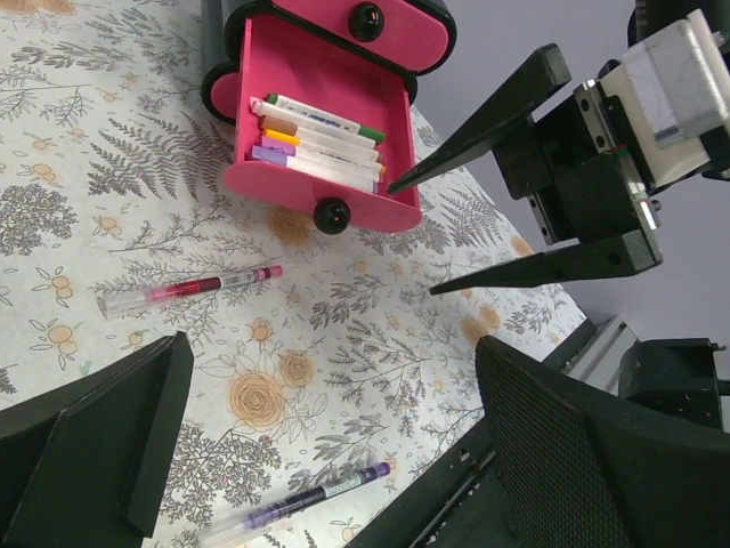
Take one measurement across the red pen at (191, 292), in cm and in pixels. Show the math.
Actual span ≈ 13.7 cm
Opposite edges: (101, 308), (278, 277)
Apparent span = sqrt((278 - 101)^2 + (308 - 277)^2) = 180 px
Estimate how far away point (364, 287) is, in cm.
45.4
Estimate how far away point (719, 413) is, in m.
0.337
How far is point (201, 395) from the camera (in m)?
0.313
